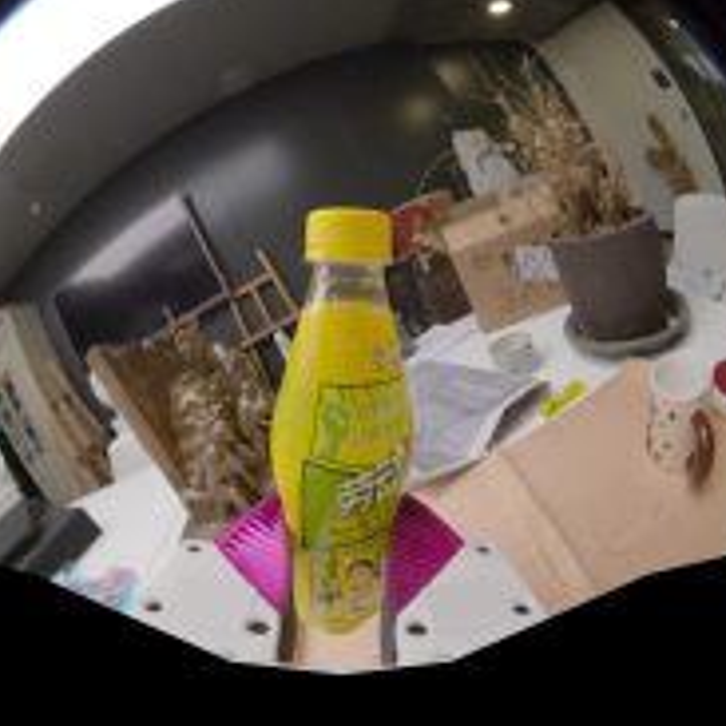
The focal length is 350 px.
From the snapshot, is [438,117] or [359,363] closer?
[359,363]

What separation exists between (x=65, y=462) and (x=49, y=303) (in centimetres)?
143.4

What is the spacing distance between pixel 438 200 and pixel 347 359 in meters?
2.117

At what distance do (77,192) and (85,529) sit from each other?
104.34 inches

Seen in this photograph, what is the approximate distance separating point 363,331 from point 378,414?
0.086 ft

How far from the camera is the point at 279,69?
1904 mm

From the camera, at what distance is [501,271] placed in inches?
29.56

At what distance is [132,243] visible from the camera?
205.6 cm

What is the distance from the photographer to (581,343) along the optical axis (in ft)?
1.605

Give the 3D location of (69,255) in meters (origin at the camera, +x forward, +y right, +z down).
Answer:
(2.024, -2.478, -0.916)

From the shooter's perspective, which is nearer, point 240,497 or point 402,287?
point 240,497

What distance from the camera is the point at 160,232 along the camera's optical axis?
2.074 m

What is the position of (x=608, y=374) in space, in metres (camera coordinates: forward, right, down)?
(0.434, 0.382, 0.019)

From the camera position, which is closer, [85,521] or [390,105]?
[85,521]

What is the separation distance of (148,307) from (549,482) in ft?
8.629

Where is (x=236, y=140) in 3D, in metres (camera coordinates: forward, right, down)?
(2.069, -0.921, -1.663)

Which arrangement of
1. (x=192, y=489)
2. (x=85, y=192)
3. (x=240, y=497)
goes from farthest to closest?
1. (x=85, y=192)
2. (x=192, y=489)
3. (x=240, y=497)

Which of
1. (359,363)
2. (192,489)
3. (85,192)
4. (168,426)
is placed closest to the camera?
(359,363)

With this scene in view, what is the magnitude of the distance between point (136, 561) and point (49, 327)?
2960 mm

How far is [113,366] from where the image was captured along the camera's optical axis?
1.565ft

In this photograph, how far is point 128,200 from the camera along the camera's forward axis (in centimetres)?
203.2

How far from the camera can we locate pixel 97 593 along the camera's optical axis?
14.92 inches

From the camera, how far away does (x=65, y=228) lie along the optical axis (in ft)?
6.400
